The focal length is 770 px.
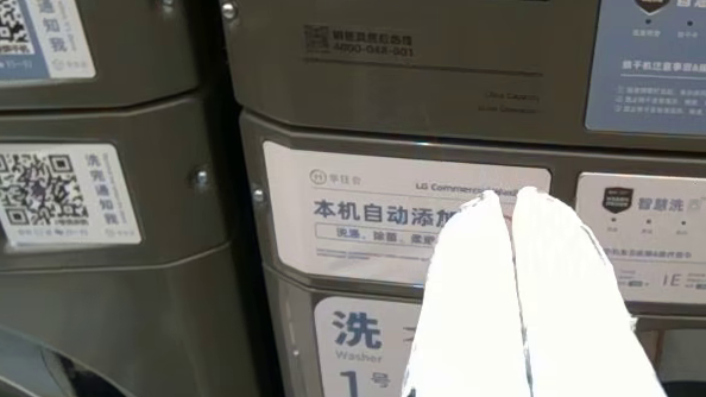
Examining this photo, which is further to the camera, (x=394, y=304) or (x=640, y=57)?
(x=394, y=304)

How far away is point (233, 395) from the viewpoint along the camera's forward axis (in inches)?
28.06

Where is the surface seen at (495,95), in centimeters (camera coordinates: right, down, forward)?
(8.6, -6.1, 45.9)

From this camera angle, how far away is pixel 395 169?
50.5cm

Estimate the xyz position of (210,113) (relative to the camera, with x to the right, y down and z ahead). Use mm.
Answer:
(-99, -60, 572)

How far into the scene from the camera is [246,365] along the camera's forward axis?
0.70 meters

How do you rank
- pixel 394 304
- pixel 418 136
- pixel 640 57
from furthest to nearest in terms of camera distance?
pixel 394 304 → pixel 418 136 → pixel 640 57

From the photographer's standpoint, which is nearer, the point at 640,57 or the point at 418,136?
the point at 640,57

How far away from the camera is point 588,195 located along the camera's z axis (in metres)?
0.48

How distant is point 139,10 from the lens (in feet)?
1.68

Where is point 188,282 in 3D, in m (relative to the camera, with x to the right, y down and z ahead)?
(-0.128, 0.067, 0.630)

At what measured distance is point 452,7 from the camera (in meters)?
0.44

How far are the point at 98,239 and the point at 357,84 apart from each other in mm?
251

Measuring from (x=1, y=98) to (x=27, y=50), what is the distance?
0.136 ft

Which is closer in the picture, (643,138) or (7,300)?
(643,138)

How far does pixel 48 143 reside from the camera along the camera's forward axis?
0.56 meters

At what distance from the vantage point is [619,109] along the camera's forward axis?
1.463 ft

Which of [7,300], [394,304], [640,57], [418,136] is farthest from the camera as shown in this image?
[7,300]

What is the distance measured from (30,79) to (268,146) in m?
0.16

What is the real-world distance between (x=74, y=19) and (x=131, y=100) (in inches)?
2.38

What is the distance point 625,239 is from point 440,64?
172 millimetres

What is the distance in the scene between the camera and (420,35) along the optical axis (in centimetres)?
44.9

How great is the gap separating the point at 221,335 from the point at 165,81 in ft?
0.77
